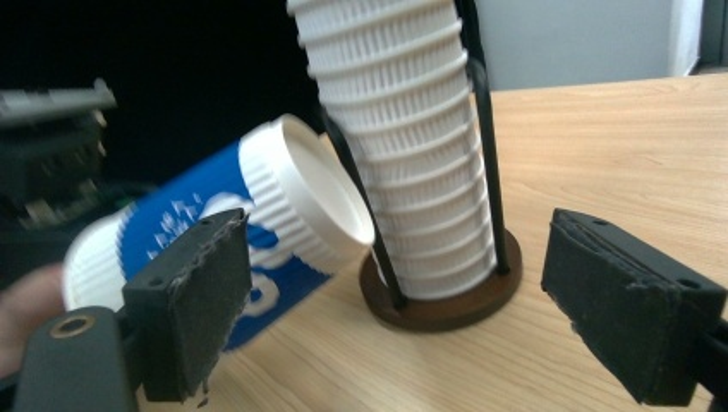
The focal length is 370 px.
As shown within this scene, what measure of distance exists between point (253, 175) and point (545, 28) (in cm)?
184.4

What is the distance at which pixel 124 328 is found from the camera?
0.063m

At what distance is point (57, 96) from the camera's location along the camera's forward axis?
18.7cm

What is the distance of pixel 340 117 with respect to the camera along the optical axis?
7.11 inches

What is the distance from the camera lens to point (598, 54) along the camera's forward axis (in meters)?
1.511

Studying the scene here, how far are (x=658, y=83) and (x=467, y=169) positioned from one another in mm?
385

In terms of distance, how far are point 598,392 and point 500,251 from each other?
0.265ft

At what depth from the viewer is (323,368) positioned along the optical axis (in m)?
0.214

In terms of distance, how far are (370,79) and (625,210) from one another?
20.7 centimetres

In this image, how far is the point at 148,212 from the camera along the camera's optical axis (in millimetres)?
125

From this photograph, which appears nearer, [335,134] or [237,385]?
[335,134]

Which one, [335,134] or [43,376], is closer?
[43,376]

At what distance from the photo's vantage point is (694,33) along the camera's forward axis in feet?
5.529

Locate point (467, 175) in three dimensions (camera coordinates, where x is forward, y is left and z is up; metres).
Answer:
(0.191, -0.053, 0.015)

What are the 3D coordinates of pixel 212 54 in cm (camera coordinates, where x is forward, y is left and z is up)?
(97.3, 39.6, 39.7)

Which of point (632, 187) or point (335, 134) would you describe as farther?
point (632, 187)

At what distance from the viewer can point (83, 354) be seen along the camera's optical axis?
0.053 metres

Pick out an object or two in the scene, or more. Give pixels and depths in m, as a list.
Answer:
- cup (254,215): 0.115 m
